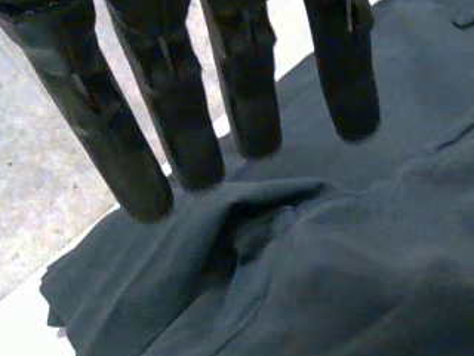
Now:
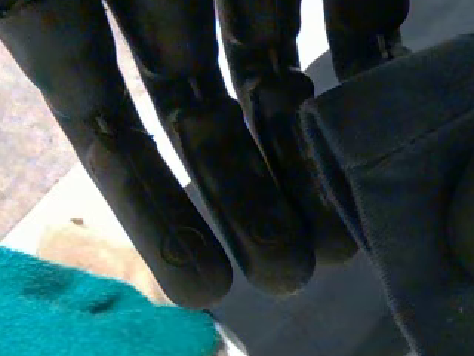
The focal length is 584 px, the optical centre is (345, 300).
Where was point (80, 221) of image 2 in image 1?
out of view
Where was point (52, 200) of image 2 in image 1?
out of view
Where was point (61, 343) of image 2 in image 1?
out of view
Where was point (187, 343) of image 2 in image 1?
out of view
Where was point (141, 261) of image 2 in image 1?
out of view
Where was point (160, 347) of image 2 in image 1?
out of view
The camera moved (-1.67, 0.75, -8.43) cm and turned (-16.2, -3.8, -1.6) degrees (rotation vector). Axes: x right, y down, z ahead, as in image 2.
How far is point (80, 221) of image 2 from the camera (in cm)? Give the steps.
Same point in image 1: out of view, so can't triangulate
Depth by eye ~ 47.4 cm
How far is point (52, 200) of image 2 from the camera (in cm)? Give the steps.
Same point in image 1: out of view, so can't triangulate
Depth by eye ~ 58.9 cm
